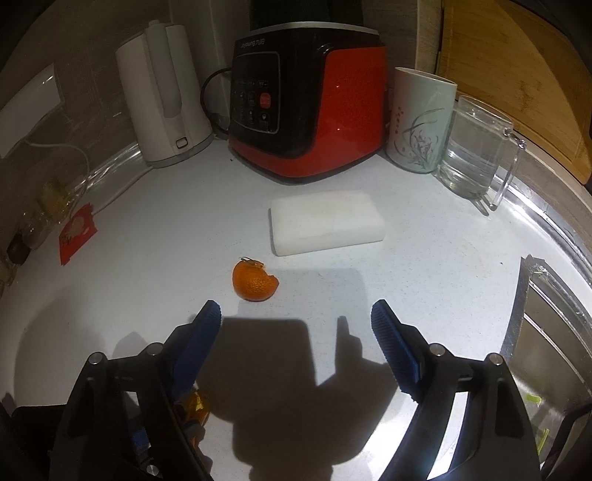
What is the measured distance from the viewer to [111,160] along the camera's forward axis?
37.5 cm

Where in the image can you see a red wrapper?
(77, 232)

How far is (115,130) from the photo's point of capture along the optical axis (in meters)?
0.346

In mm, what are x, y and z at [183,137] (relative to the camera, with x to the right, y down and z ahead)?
(-187, -177, 320)

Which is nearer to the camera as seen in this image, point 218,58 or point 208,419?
point 208,419

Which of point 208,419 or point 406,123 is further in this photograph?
point 406,123

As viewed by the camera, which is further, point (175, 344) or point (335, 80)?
point (335, 80)

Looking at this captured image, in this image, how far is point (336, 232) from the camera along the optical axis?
0.194 meters

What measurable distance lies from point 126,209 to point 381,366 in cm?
37.2

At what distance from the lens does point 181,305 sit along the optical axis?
17.4cm

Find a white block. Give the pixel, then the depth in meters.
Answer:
(326, 225), 0.197 meters

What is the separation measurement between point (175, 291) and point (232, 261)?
0.060 m

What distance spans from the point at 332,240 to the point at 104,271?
0.262 meters

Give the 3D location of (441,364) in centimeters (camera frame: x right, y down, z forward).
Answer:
(5.2, 4.3, 6.0)

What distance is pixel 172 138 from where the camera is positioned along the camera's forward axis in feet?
1.020

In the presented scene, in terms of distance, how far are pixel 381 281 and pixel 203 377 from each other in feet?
0.518

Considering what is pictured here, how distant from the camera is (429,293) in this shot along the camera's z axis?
0.540ft

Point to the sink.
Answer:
(547, 333)

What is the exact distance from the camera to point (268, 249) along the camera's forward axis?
0.680 ft

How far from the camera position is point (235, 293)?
7.09 inches
